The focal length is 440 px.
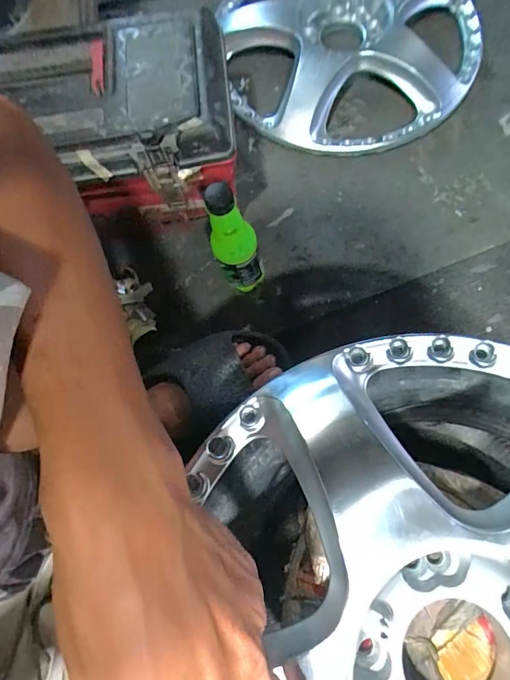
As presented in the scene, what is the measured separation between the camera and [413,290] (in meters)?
0.595

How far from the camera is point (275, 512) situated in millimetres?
410

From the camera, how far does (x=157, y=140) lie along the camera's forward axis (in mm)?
480

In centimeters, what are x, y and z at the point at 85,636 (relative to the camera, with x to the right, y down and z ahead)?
(-6.3, 10.9, 17.0)

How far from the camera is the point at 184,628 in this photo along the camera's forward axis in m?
0.174

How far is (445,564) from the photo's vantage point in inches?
12.86

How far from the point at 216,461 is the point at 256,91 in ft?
2.141

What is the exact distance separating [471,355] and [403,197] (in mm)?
377

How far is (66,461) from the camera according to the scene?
17.6 cm

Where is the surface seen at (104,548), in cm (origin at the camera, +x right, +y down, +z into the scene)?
(-5.7, 7.8, 17.2)

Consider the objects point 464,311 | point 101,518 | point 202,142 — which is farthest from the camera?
point 464,311

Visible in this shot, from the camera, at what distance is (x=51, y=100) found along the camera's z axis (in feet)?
1.649

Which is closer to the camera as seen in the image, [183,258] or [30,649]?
[30,649]

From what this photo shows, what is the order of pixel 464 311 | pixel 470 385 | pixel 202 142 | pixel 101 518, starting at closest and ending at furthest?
pixel 101 518 → pixel 470 385 → pixel 202 142 → pixel 464 311

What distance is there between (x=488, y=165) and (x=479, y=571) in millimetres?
580

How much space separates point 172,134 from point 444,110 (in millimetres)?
427

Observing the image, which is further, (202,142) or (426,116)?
(426,116)

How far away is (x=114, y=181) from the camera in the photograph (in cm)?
51.0

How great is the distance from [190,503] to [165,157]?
42.5 centimetres

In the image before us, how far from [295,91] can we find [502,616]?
2.257 feet

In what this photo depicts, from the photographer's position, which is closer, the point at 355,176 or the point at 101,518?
the point at 101,518

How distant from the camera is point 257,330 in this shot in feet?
1.997

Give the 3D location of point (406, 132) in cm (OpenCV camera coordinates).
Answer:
(23.1, -31.6, 64.2)
